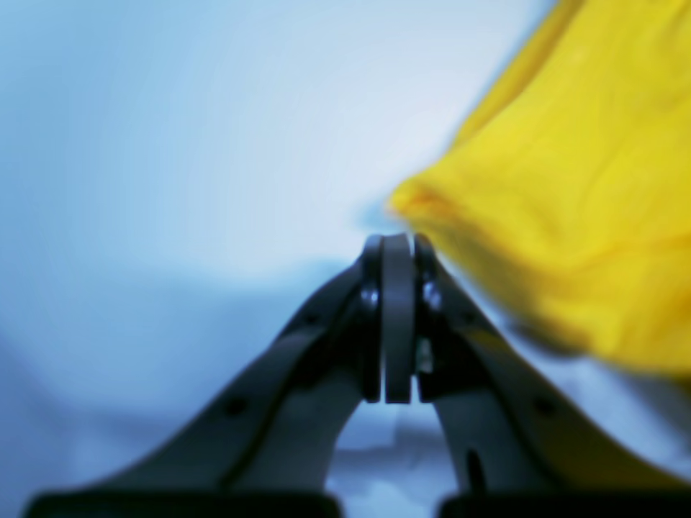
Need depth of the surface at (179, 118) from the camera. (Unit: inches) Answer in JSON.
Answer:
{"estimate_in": 7.8}
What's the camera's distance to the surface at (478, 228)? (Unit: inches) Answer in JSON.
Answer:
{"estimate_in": 5.7}
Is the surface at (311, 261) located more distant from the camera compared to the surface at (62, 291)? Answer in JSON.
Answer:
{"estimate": false}
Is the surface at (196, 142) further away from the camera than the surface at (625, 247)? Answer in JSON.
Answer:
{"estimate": true}
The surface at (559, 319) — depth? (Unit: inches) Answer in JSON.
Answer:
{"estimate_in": 5.5}
